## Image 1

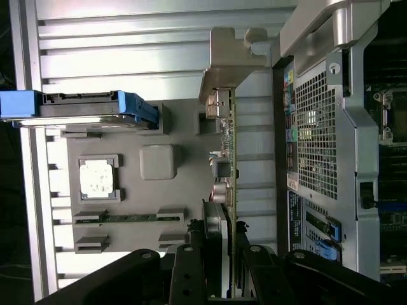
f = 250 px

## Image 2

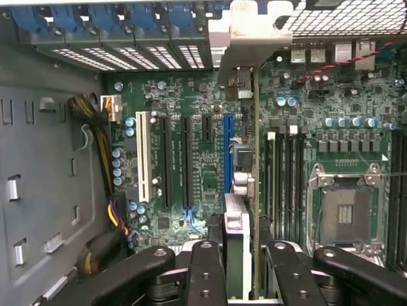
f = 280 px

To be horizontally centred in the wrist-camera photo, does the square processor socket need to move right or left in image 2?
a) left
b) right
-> a
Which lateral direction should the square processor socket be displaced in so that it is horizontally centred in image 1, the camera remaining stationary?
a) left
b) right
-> b
